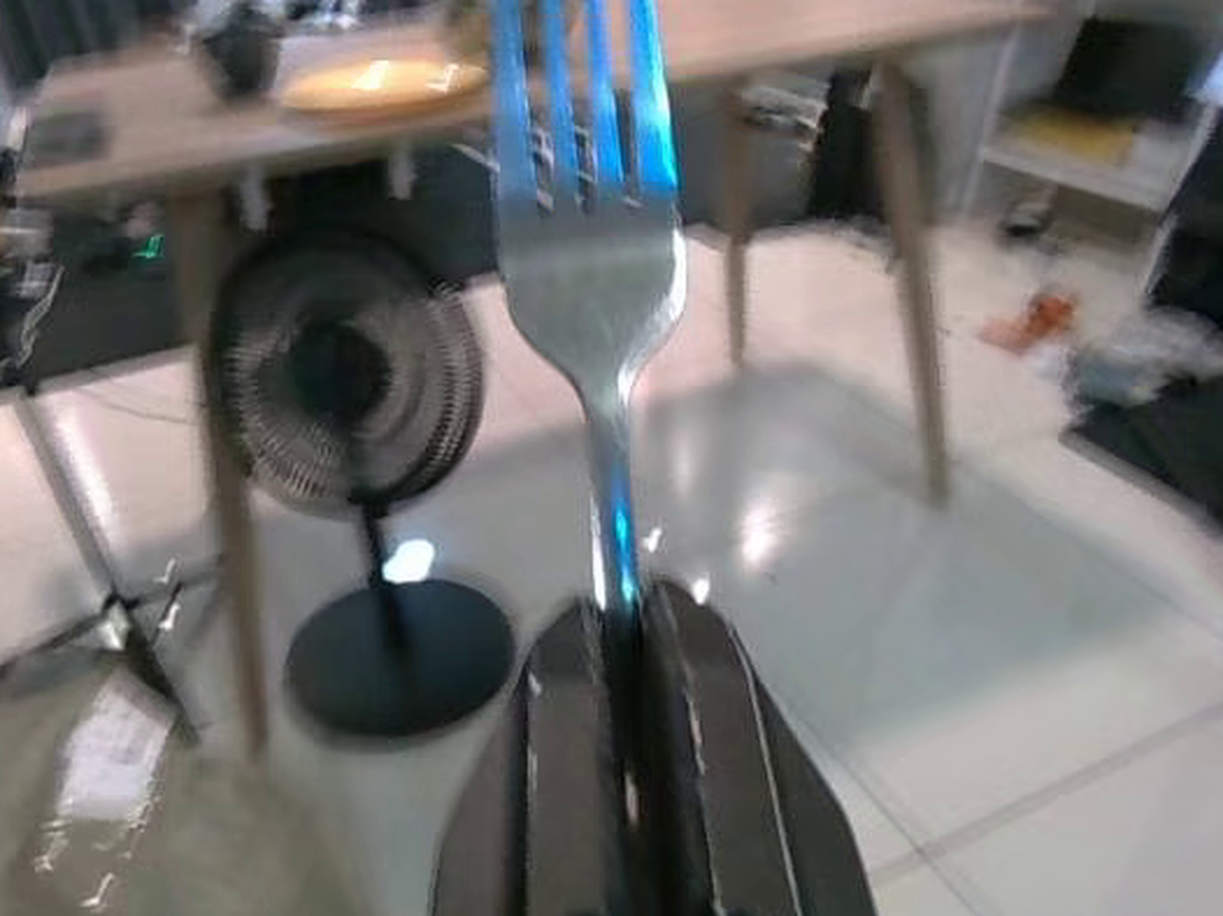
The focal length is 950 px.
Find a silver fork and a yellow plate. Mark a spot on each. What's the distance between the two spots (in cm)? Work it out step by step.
Silver fork: at (591, 263), depth ≈ 12.6 cm
Yellow plate: at (347, 84), depth ≈ 95.2 cm
Offset in the image plane ≈ 43.5 cm
Depth offset = 95.2 − 12.6 = 82.6 cm
Straight-line distance = √(offset in the image plane² + depth offset²) = √(43.5² + 82.6²) = 93.4 cm
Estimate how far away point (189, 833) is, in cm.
68.2
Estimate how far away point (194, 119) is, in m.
0.945
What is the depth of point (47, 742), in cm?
72.3
